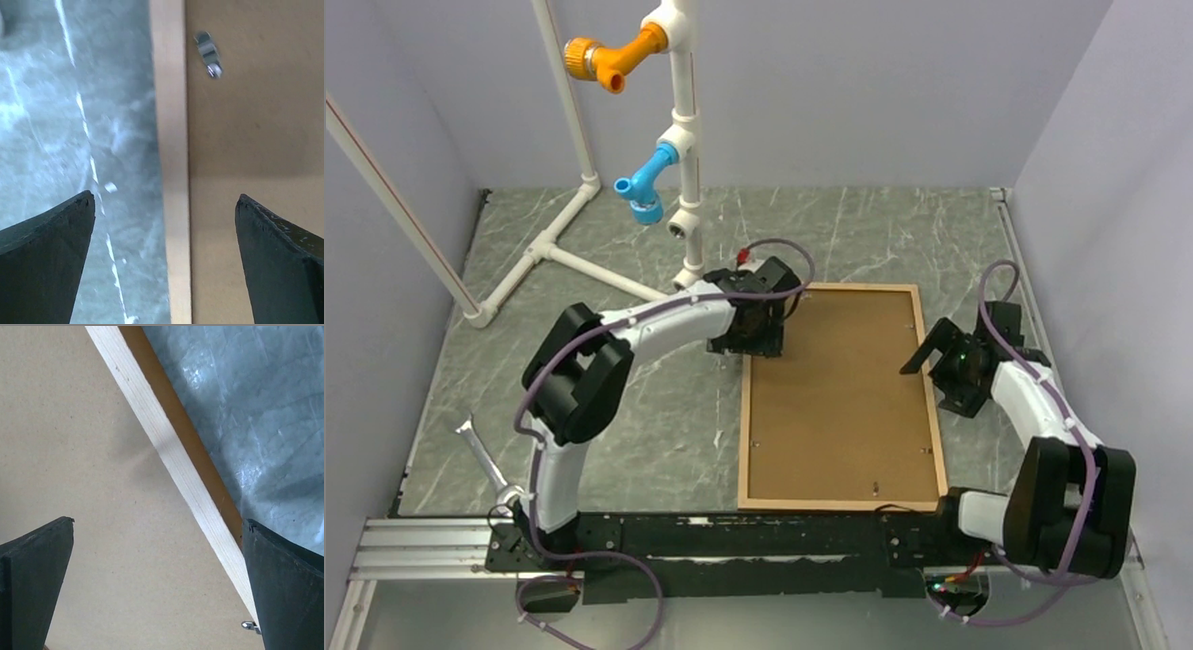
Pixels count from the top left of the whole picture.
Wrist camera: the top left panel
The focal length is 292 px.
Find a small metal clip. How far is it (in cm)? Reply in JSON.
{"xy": [207, 54], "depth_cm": 14.2}
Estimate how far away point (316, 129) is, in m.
0.160
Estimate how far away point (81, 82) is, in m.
0.160
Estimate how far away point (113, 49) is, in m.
0.152
